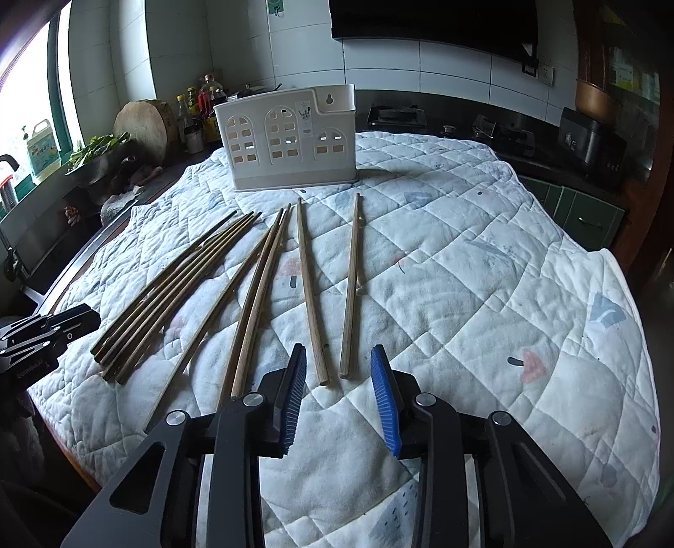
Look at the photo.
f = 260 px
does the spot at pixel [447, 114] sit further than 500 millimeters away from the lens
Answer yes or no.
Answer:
yes
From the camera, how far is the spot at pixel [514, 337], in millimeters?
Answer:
157 millimeters
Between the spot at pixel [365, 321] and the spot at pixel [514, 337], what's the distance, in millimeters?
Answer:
115 millimeters
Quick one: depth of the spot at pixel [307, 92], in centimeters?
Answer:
25.2 centimeters
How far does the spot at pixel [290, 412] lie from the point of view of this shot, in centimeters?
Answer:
7.7 centimeters
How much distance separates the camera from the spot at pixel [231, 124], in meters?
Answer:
0.285 meters
